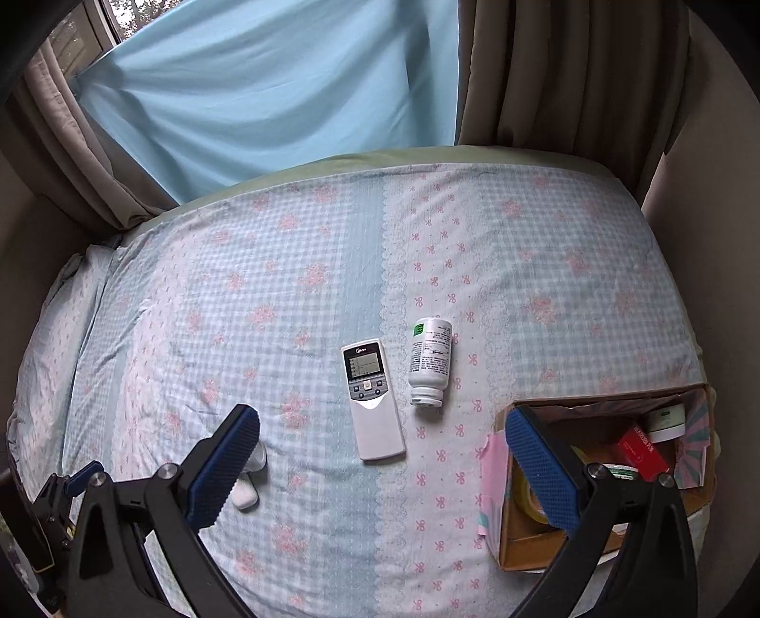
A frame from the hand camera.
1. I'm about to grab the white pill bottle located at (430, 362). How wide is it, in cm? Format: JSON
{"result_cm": 4.8}
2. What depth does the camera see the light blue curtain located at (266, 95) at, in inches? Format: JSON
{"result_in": 23.9}
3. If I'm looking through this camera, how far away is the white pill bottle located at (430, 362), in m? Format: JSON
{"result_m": 0.337}
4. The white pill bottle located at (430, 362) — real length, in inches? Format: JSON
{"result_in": 4.3}
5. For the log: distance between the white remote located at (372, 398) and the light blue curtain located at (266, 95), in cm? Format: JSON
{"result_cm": 85.9}
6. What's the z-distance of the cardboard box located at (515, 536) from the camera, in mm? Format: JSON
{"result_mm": 254}
